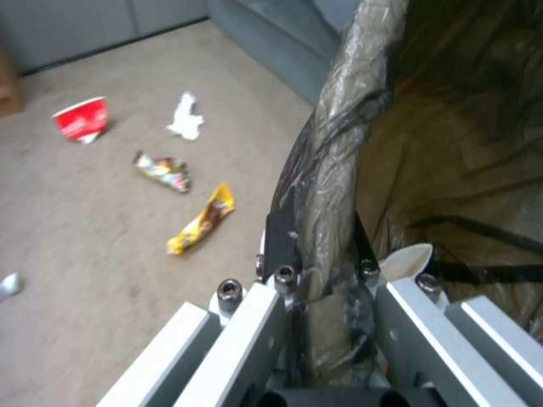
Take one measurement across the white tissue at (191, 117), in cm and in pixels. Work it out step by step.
True span ≈ 10.9 cm
Endpoints: (175, 109), (203, 123)
Apparent span = sqrt((203 - 175)^2 + (123 - 109)^2) = 31 px
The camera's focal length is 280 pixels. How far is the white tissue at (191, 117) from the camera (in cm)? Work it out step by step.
Depth = focal length * true span / apparent span = 280 * 10.9 / 31 = 98.5 cm
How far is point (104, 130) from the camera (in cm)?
101.2
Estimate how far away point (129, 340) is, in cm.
56.4
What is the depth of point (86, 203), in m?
0.797
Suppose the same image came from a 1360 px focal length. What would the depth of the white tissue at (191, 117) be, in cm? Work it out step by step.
Depth = focal length * true span / apparent span = 1360 * 10.9 / 31 = 478.2 cm
